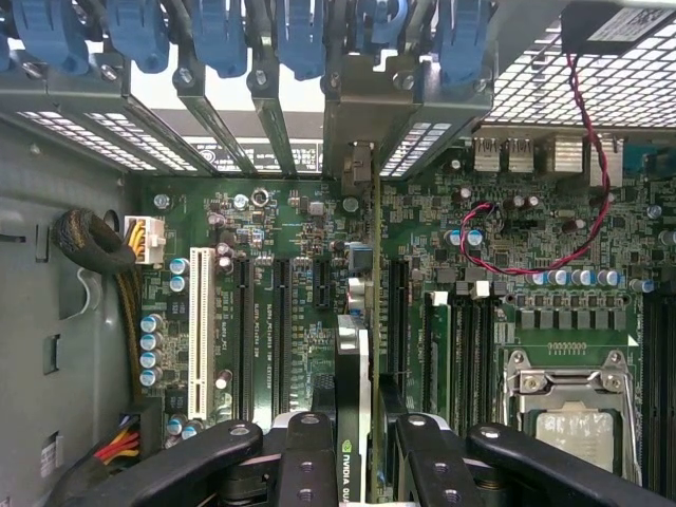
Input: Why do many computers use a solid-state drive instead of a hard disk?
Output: A solid-state drive is usually faster and has no moving parts.
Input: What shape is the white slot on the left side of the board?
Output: Long, narrow rectangle
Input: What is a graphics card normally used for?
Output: It is used to process and output images and video for a computer.
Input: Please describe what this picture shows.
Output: It shows the inside of an open computer case, with a robot gripper holding a card above a green circuit board.
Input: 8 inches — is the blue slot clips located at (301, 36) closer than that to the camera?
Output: Yes
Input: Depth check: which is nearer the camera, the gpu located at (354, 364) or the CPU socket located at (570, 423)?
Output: The gpu
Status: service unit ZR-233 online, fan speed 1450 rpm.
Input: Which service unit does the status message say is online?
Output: The service unit that is online is ZR-233.
